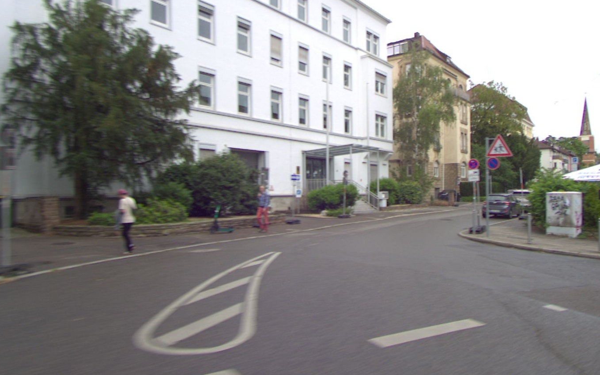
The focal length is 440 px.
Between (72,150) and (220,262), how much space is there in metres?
12.1

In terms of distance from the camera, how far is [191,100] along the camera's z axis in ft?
72.3

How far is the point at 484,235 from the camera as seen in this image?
14.7m

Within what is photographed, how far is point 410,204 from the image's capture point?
37.7 m

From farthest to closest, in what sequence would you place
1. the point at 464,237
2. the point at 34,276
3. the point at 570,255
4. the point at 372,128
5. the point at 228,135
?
the point at 372,128 > the point at 228,135 > the point at 464,237 > the point at 570,255 > the point at 34,276

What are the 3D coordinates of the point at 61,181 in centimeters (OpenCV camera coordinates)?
(-1090, -26, 2036)

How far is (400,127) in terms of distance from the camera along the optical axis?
53.6 m

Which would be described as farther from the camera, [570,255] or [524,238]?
[524,238]

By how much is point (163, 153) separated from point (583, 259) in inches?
654

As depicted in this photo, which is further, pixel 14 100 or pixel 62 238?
pixel 14 100

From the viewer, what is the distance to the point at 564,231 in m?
16.1

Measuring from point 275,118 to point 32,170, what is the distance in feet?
52.8

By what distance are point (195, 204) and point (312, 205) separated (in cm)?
911

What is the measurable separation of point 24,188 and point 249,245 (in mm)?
12272

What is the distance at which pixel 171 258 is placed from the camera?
10383 mm

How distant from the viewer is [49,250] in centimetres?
1245

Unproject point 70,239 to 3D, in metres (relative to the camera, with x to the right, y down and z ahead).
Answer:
(-7.77, 1.71, 15.12)

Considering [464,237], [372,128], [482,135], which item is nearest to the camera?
[464,237]

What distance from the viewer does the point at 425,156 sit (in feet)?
169

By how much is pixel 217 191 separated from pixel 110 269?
1129cm

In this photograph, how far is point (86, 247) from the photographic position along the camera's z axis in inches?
524

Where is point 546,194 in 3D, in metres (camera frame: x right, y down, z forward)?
(9.86, 0.28, 17.22)

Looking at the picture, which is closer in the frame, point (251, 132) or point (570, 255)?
point (570, 255)
